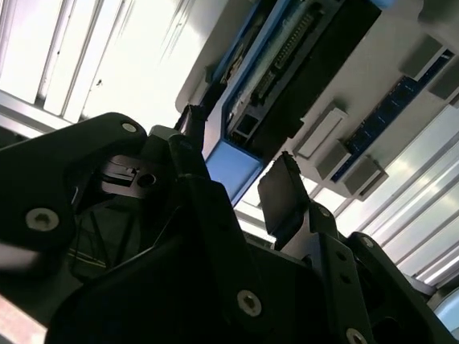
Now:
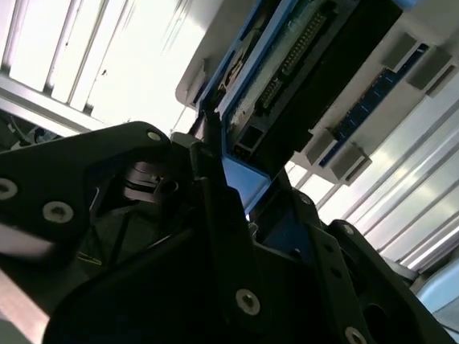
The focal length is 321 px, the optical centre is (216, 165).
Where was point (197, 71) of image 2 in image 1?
[198, 81]
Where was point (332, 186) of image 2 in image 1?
[344, 199]
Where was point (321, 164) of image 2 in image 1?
[333, 179]
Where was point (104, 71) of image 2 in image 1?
[99, 81]
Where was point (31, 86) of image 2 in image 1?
[22, 98]
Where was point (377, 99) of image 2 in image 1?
[395, 109]
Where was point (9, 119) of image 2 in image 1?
hidden
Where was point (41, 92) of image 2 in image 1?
[32, 103]
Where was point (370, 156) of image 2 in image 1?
[386, 168]
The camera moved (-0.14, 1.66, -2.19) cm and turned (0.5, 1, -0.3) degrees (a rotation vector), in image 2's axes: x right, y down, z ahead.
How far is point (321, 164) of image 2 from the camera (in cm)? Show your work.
Match in image 1: (333, 179)
Lens distortion: small
With the camera's turn undone = (333, 179) rotated by (-0.5, -1, 0.3) degrees = (327, 182)
Parallax in y = 182 - 164 = 18 px
Pixels from centre = 182 - 165 = 17 px
Depth = (focal length * move down - pixels from centre * move ahead) / parallax = (321 * 1.66 - 17 * (-2.19)) / 18 = (532.86 - (-37.23)) / 18 = 570.09 / 18 = 31.7 cm
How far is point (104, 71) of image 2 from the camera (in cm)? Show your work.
Match in image 1: (99, 81)
Lens distortion: small
With the camera's turn undone = (99, 81) rotated by (-0.5, -1, 0.3) degrees = (93, 83)
Parallax in y = 83 - 71 = 12 px
Pixels from centre = 83 - 165 = -82 px
Depth = (focal length * move down - pixels from centre * move ahead) / parallax = (321 * 1.66 - (-82) * (-2.19)) / 12 = (532.86 - 179.58) / 12 = 353.28 / 12 = 29.4 cm
